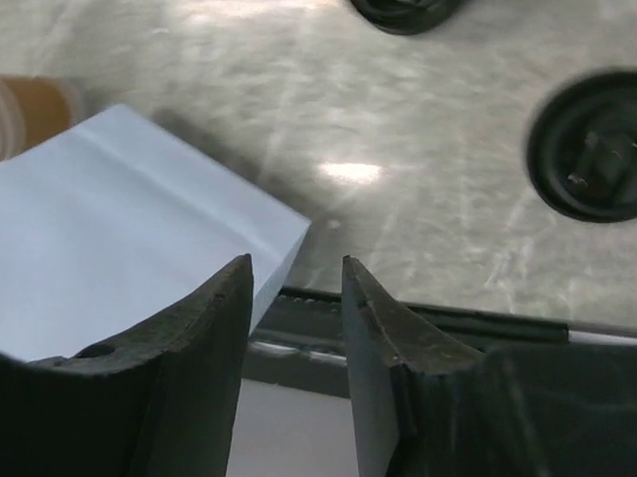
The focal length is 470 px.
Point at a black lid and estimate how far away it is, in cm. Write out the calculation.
Pixel: (603, 159)
Edges: (603, 73), (603, 221)
Span in the image = 221 - 73 = 148 px
Actual span ≈ 8.1 cm
Depth = focal length × actual span / span in the image = 470 × 8.1 / 148 = 25.7 cm
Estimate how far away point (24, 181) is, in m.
0.338
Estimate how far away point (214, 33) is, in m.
0.416
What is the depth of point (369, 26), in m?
0.369
